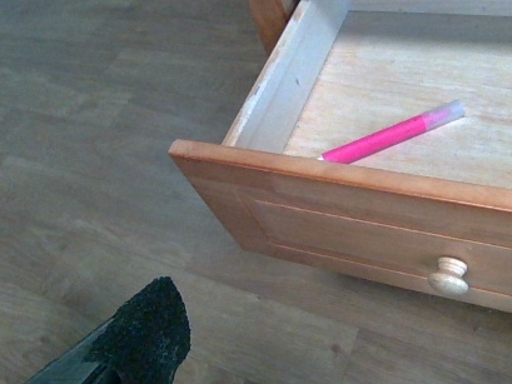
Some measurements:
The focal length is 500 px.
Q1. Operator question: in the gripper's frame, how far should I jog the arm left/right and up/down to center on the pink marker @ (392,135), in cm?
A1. 4.7 cm to the right / 10.8 cm down

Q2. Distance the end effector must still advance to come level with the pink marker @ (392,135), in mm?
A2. 311 mm

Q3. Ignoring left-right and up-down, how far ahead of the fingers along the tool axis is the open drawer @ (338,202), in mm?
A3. 182 mm

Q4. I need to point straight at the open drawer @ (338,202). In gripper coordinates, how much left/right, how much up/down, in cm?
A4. 0.1 cm to the left / 9.3 cm down

